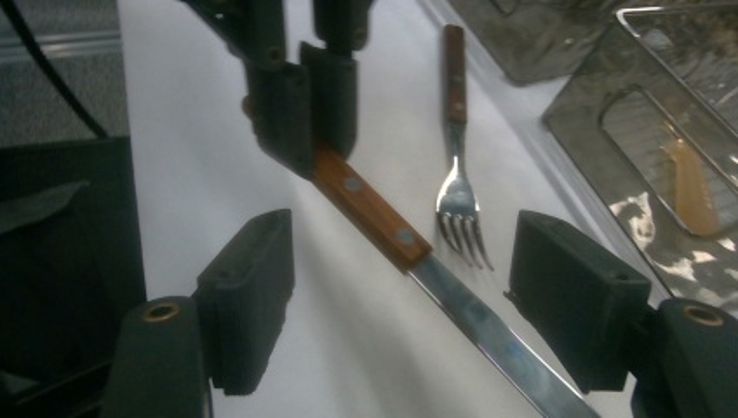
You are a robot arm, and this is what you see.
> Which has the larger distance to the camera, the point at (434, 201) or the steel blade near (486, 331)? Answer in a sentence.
Looking at the point at (434, 201) and the steel blade near (486, 331), the one further back is the point at (434, 201).
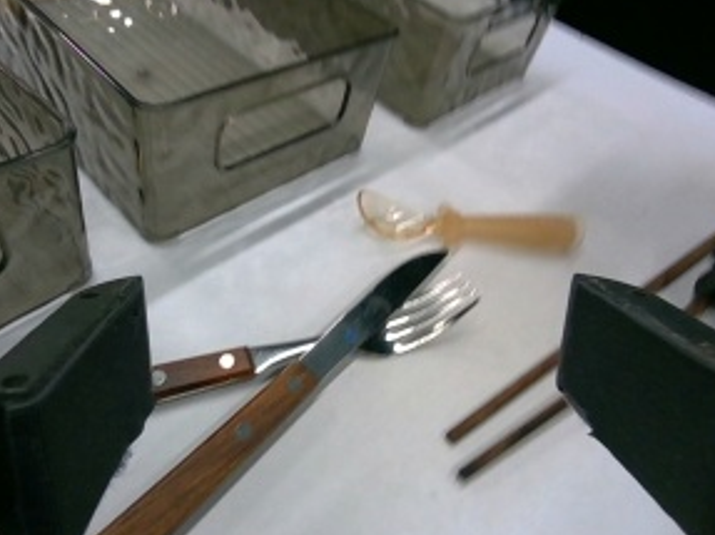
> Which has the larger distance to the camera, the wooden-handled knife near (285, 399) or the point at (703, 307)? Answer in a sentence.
Looking at the wooden-handled knife near (285, 399) and the point at (703, 307), the one further back is the point at (703, 307).
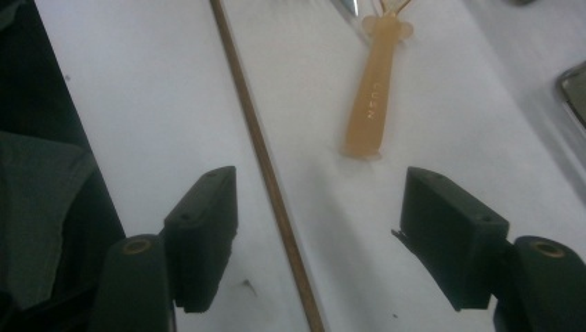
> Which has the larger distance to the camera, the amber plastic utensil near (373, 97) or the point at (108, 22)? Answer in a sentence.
Looking at the amber plastic utensil near (373, 97) and the point at (108, 22), the one further back is the point at (108, 22).
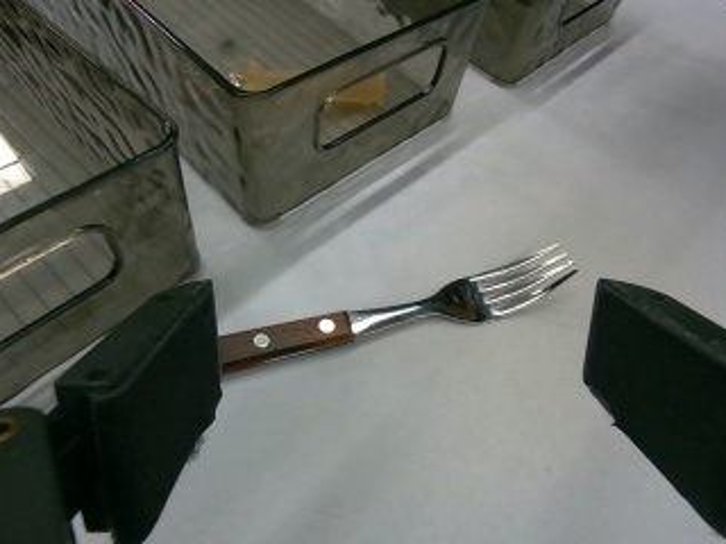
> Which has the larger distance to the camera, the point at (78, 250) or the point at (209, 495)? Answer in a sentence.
Looking at the point at (78, 250) and the point at (209, 495), the one further back is the point at (78, 250).
